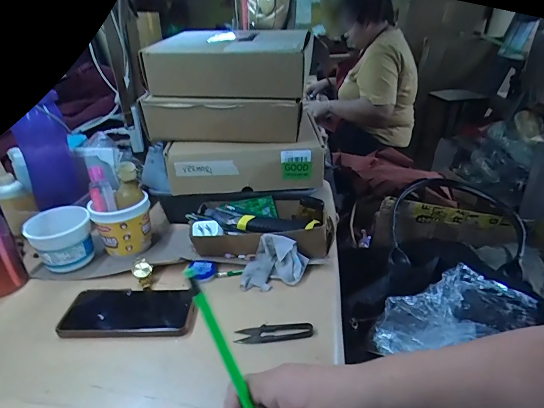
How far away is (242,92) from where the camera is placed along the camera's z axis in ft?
1.937

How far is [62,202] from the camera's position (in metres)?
0.624

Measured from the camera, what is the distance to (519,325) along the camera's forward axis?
57.1 centimetres

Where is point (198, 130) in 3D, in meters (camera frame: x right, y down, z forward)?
(-0.125, -0.124, 0.607)

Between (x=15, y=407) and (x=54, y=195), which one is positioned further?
(x=54, y=195)

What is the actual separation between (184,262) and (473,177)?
6.606 ft

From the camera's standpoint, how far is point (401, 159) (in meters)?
1.389

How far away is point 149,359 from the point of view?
0.421 metres

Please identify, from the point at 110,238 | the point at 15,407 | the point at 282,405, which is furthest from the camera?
the point at 110,238

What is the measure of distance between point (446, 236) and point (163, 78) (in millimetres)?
607

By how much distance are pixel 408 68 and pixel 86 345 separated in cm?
141.1

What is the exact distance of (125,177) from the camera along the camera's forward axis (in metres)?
0.576

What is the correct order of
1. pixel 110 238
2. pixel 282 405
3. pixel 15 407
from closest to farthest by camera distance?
1. pixel 282 405
2. pixel 15 407
3. pixel 110 238

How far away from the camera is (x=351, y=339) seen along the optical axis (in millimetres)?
545

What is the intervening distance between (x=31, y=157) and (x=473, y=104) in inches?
99.29

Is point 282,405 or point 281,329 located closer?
point 282,405

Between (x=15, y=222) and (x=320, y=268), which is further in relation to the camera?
(x=15, y=222)

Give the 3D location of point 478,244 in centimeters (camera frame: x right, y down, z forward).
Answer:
(40.6, 8.1, 70.4)

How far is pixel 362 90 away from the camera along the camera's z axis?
4.969ft

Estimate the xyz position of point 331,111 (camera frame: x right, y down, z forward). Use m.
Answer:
(0.260, -0.404, 1.560)

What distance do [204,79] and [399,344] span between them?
0.509 m

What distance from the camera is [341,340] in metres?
0.452

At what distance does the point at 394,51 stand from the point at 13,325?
1.431 metres
